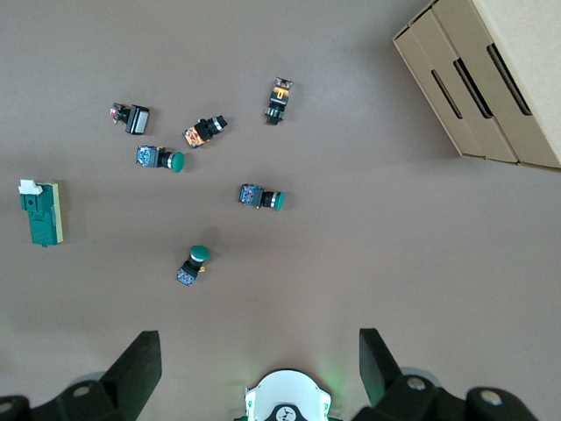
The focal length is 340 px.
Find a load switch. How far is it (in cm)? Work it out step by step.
Location: (40, 215)
Edges: (37, 182), (44, 246)
Apparent size = √((44 - 37)² + (246 - 182)²) = 64 px
Actual size ≈ 12.8 cm
Depth = focal length × actual size / apparent size = 340 × 12.8 / 64 = 68.0 cm
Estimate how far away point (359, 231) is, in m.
0.659
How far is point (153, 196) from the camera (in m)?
0.658
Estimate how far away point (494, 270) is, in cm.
66.6
